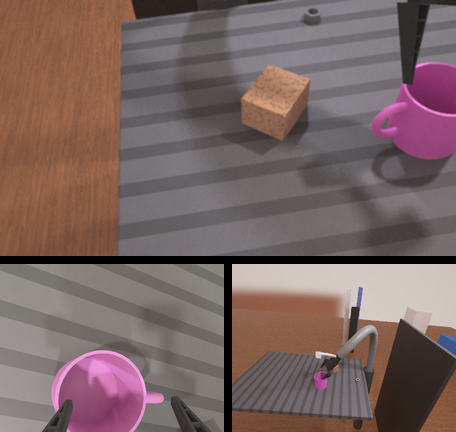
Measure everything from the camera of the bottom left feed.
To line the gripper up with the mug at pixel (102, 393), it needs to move 2.0 centimetres left.
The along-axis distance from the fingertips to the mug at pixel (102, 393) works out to 7.0 centimetres.
